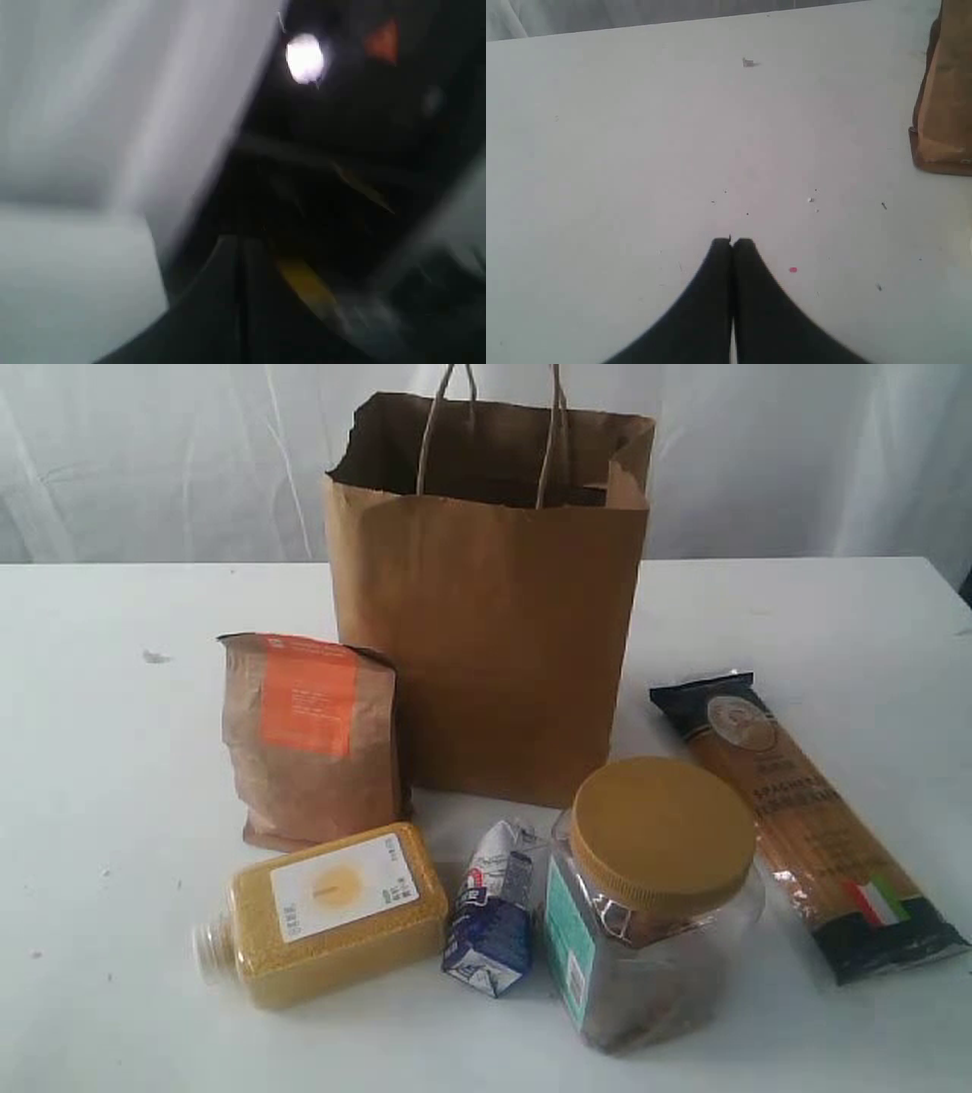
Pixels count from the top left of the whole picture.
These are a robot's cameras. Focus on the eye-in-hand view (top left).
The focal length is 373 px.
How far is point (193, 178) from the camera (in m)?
0.977
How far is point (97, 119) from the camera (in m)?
0.803
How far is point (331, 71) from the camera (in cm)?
135.4
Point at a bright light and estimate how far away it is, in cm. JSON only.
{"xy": [306, 57], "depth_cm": 129.7}
